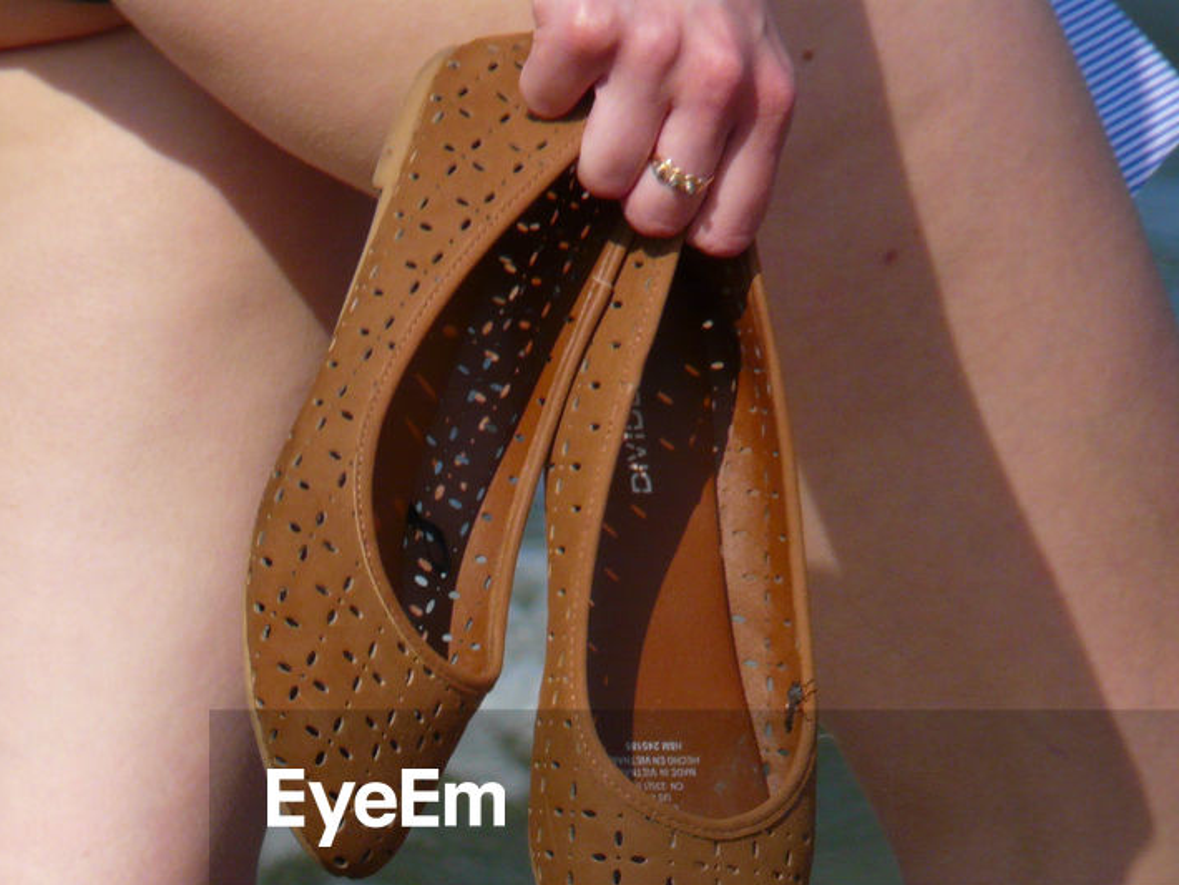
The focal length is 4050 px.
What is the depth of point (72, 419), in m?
1.206
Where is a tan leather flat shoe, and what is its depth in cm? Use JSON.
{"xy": [420, 442], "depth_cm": 117.9}
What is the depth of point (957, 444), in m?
1.240
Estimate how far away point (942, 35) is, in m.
1.198
